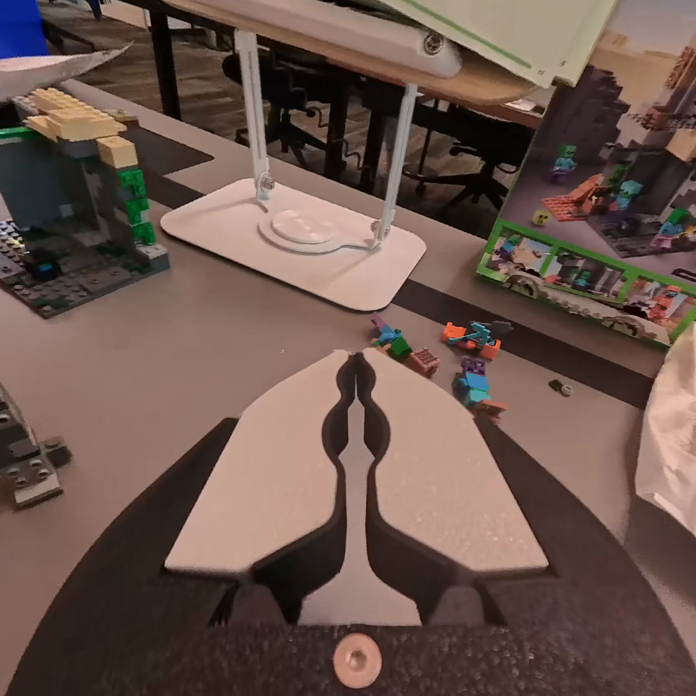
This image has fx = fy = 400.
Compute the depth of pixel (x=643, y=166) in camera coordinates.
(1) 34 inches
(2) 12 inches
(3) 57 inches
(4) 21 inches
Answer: 2
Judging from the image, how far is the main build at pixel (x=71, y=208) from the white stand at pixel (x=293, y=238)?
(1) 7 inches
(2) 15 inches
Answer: 1
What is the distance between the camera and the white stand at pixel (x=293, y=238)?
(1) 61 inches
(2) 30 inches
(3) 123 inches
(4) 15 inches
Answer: 4
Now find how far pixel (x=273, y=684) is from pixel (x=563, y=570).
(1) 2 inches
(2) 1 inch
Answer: 1
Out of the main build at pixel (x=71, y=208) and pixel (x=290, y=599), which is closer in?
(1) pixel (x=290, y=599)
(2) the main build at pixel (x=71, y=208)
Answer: 1
